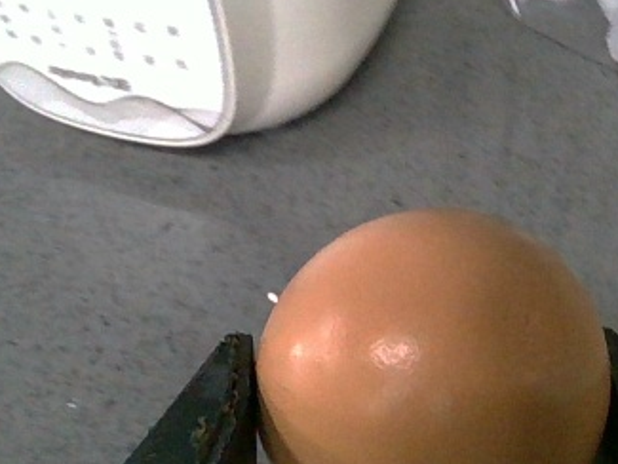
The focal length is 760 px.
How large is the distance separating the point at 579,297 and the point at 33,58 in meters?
0.321

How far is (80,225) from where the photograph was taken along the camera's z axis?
36.4 centimetres

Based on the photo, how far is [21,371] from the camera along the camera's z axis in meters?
0.312

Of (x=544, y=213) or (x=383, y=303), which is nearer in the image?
(x=383, y=303)

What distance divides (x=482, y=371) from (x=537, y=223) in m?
0.264

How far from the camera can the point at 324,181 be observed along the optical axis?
1.196 feet

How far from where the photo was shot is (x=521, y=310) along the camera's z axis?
83 millimetres

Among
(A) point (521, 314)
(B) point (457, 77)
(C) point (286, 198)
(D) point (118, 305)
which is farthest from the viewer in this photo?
(B) point (457, 77)

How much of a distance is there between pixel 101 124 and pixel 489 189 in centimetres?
18.7

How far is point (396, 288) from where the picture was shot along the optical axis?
86mm

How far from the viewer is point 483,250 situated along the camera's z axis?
0.288ft

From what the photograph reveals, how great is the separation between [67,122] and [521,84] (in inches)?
9.27

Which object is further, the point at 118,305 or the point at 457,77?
the point at 457,77

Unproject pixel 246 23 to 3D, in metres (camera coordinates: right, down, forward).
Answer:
(-0.025, -0.085, 0.305)

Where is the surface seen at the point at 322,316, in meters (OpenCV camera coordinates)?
(0.002, 0.010, 0.088)

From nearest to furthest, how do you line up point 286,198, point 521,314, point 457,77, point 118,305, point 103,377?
point 521,314
point 103,377
point 118,305
point 286,198
point 457,77

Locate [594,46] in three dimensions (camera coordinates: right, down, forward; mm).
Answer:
(157, -102, 404)

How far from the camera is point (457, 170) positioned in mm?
359

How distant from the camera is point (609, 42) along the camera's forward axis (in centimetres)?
39.7

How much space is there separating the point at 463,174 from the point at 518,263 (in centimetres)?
27.6

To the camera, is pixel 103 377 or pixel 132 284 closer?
pixel 103 377

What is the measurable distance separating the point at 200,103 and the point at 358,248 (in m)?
0.252

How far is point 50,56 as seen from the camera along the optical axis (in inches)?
13.61
